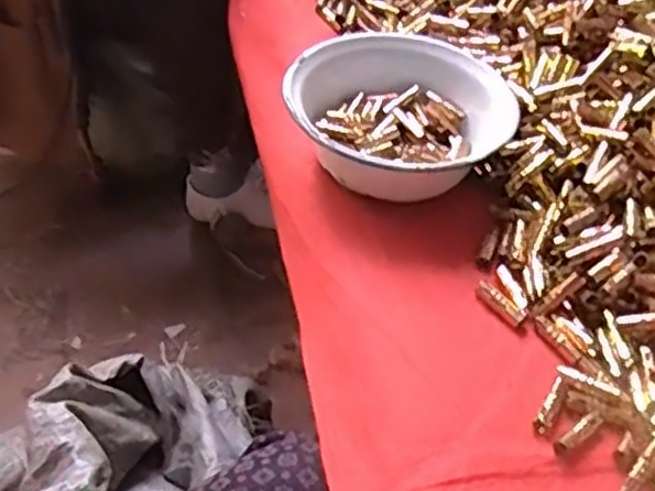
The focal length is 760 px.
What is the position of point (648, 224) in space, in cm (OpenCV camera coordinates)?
(22.2, -1.5, 51.5)

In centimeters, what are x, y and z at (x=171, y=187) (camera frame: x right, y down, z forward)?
(-26.2, -9.7, 128.2)

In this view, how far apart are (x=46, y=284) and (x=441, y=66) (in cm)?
75.1

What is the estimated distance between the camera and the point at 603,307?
1.633 ft

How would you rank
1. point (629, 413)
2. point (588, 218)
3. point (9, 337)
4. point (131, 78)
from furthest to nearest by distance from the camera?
point (131, 78) > point (9, 337) > point (588, 218) > point (629, 413)

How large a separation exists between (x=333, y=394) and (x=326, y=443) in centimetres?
3.3

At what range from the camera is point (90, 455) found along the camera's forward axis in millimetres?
651

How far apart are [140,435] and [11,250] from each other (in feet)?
1.857

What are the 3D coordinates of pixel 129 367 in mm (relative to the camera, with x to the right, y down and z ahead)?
(-197, 121, 761)

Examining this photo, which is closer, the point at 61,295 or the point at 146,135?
the point at 61,295

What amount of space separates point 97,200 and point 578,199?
927 millimetres

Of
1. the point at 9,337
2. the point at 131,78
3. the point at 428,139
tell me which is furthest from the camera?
the point at 131,78

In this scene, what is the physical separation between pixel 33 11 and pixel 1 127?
21.4 centimetres

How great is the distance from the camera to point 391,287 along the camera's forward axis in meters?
0.526

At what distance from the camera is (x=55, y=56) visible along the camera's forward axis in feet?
3.742

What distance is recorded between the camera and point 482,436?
434 millimetres

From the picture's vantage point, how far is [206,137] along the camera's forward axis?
124.7cm

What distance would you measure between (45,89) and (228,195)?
0.330 m

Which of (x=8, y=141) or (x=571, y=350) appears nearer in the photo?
(x=571, y=350)

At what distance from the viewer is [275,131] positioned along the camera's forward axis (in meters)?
0.665

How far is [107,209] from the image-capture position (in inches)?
50.11

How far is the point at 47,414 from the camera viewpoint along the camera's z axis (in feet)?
2.183
